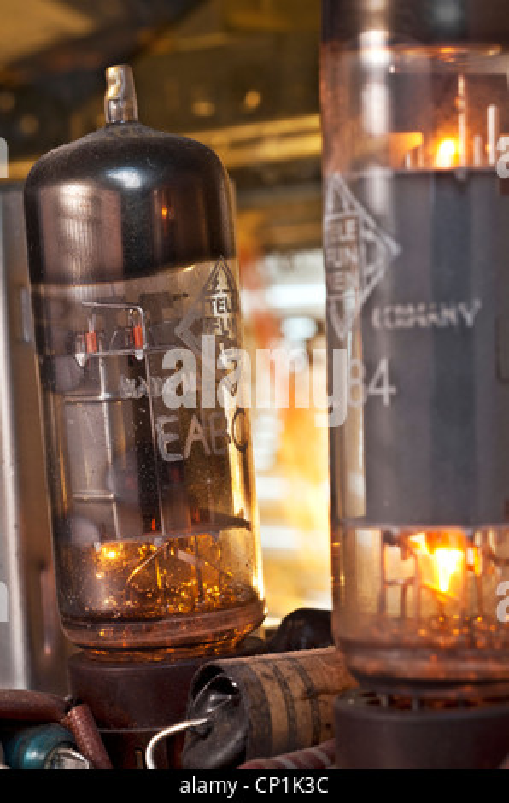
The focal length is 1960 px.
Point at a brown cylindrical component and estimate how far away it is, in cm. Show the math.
Position in the image: (263, 706)
Edge pixels: (187, 737), (347, 674)
Apparent size = sqrt((347 - 187)**2 + (737 - 674)**2) = 172 px
True size ~ 1.6 cm
Distance from the camera = focal length * true size / apparent size = 1960 * 1.6 / 172 = 18.2 cm
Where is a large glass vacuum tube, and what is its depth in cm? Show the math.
Position in the image: (144, 388)
Edge pixels: (113, 70), (164, 650)
Apparent size = sqrt((164 - 113)**2 + (650 - 70)**2) = 582 px
True size ~ 6.1 cm
Distance from the camera = focal length * true size / apparent size = 1960 * 6.1 / 582 = 20.5 cm
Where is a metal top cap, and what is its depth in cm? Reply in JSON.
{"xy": [120, 96], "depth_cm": 21.1}
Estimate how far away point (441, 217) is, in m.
0.170
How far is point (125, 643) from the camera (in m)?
0.201
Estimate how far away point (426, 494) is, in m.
0.169
